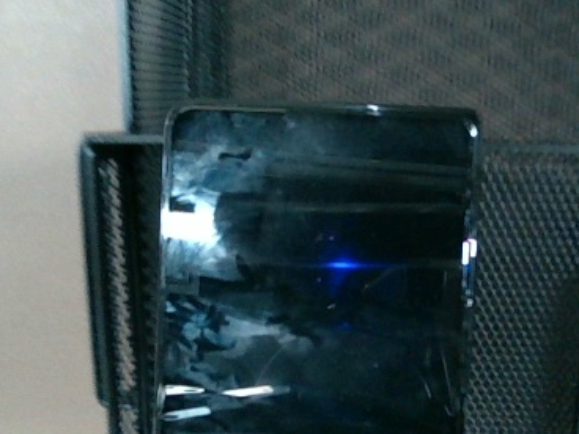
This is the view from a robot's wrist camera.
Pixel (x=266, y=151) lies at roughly 5.5 in from the camera.
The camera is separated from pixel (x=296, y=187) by 5.5 in.
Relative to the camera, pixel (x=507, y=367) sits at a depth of 8.1 in.
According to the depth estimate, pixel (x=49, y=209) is 13.3 in from the camera.
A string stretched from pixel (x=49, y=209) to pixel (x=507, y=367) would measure 9.8 in.
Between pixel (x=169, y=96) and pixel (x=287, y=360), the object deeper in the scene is pixel (x=169, y=96).
